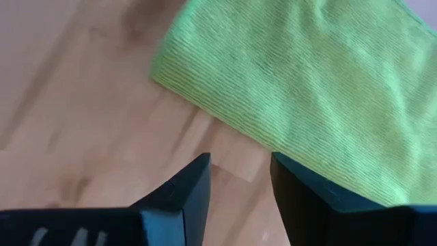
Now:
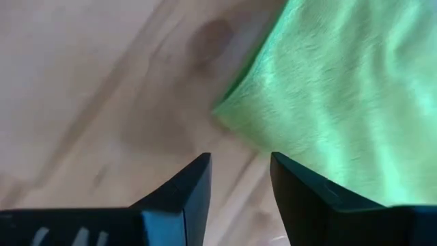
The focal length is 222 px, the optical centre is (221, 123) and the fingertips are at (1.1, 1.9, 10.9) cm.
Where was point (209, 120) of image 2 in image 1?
[147, 82]
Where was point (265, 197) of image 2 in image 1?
[212, 150]
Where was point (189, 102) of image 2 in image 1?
[127, 67]
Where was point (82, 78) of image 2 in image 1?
[32, 53]
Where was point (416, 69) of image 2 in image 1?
[347, 23]
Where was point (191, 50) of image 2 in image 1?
[125, 22]
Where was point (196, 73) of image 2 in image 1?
[132, 42]
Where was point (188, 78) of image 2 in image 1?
[125, 47]
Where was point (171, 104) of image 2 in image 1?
[112, 70]
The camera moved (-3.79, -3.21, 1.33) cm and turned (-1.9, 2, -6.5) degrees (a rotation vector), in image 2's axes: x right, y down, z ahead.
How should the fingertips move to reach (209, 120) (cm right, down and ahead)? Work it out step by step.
Same point in image 1: (147, 82)
Lens distortion: small
With the camera's turn undone = (147, 82) rotated by (1.9, -2, 6.5) degrees = (143, 65)
Shift in x = 143 - 209 = -66 px
Pixels from centre = 143 - 221 = -78 px
Depth = (focal length * move right - pixels from centre * move ahead) / shift = (222 * (-3.79) - (-78) * 1.33) / (-66) = (-841.38 - (-103.74)) / (-66) = -737.64 / (-66) = 11.2 cm
Right of the camera = (x - centre x) * depth / focal length = (209 - 221) * 11.2 / 222 = -0.6 cm
Down from the camera = (y - centre y) * depth / focal length = (120 - 123) * 11.2 / 222 = -0.2 cm
From the fingertips = (right, down, depth) - fingertips = (-0.6, -0.2, 11.2) - (1.1, 1.9, 10.9) = (-1.7, -2.1, 0.3) cm
Between the fingers? no
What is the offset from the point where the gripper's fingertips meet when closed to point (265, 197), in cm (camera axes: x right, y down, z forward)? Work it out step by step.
Same point in image 1: (212, 150)
Lens distortion: small
With the camera's turn undone = (212, 150) rotated by (1.9, -2, 6.5) degrees = (202, 141)
Shift in x = 202 - 265 = -63 px
Pixels from centre = 202 - 221 = -19 px
Depth = (focal length * move right - pixels from centre * move ahead) / shift = (222 * (-3.79) - (-19) * 1.33) / (-63) = (-841.38 - (-25.27)) / (-63) = -816.11 / (-63) = 13.0 cm
Right of the camera = (x - centre x) * depth / focal length = (265 - 221) * 13.0 / 222 = 2.6 cm
Down from the camera = (y - centre y) * depth / focal length = (197 - 123) * 13.0 / 222 = 4.3 cm
From the fingertips = (right, down, depth) - fingertips = (2.6, 4.3, 13.0) - (1.1, 1.9, 10.9) = (1.5, 2.4, 2.1) cm
Between the fingers? no
